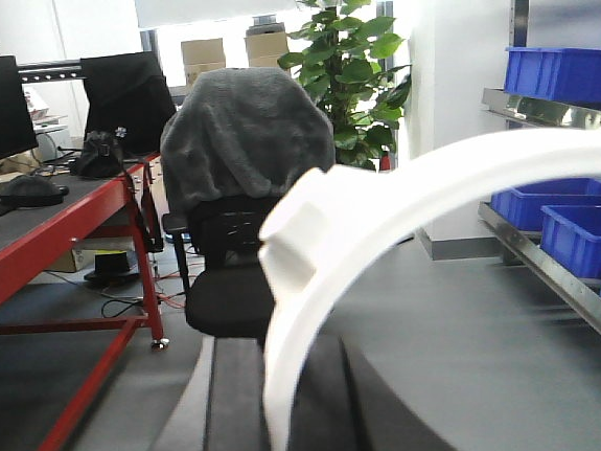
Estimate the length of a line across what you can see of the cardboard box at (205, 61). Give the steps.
Physical size ≈ 23.7 cm
Edges: (184, 65), (225, 59)
Size in the image = sqrt((225 - 184)^2 + (65 - 59)^2) = 41 px
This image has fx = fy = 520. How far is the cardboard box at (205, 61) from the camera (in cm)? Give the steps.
Depth = focal length * physical size / size in the image = 520 * 23.7 / 41 = 300.6 cm
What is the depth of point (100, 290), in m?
2.84
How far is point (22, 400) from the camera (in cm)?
199.8
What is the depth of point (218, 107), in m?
1.87
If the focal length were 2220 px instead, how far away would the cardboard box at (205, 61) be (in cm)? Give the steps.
Depth = focal length * physical size / size in the image = 2220 * 23.7 / 41 = 1283.3 cm
